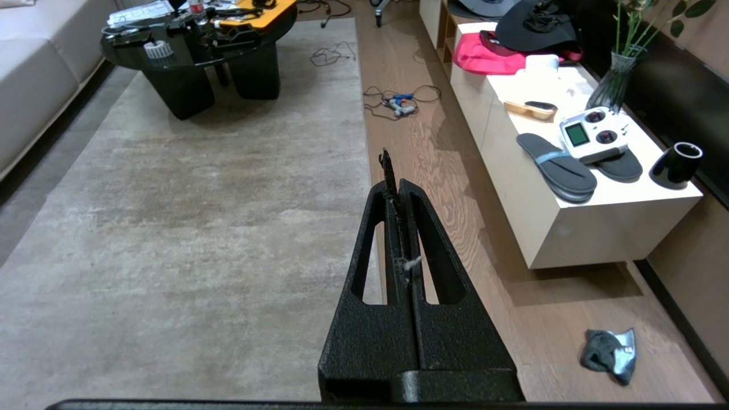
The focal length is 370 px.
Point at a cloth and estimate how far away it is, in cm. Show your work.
Position in the image: (608, 353)
Edges: (581, 357), (635, 357)
Span in the image = 635 - 581 = 54 px
Actual span ≈ 14.3 cm
Depth = focal length * actual span / span in the image = 370 * 14.3 / 54 = 98.0 cm
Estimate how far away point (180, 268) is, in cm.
131.5
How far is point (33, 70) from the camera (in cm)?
167.7
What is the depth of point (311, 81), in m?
2.119
